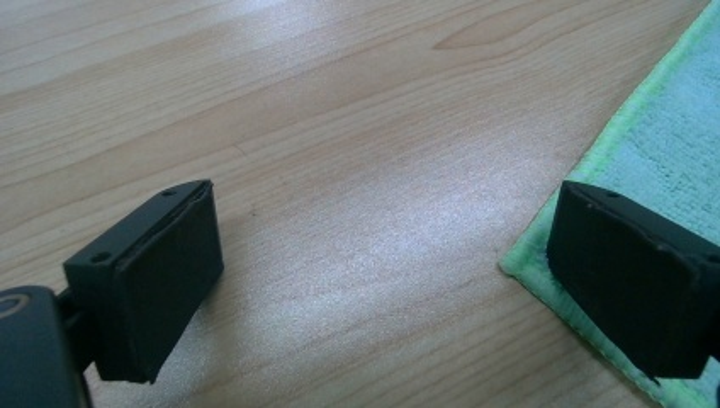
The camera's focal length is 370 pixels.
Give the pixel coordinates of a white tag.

white tag not found

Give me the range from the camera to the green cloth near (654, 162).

around 103 mm

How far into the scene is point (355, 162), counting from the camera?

around 111 mm

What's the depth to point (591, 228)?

around 76 mm

